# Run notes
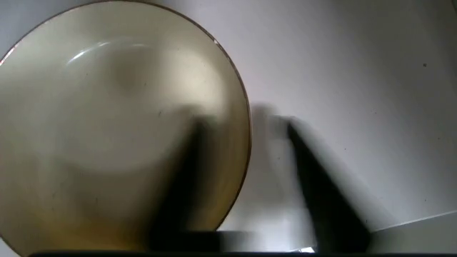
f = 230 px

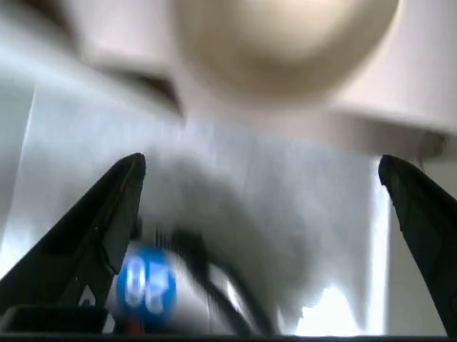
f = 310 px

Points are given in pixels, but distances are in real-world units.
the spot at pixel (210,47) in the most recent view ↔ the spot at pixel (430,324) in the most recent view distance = 19.0 inches
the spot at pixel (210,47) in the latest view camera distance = 11.0 inches
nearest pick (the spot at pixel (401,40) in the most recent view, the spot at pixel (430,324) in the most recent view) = The spot at pixel (401,40) in the most recent view
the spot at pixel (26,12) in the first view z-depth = 7.2 inches
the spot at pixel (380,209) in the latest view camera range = 25.1 inches
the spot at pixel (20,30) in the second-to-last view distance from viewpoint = 7.0 inches
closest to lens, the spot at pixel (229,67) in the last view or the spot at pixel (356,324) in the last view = The spot at pixel (229,67) in the last view
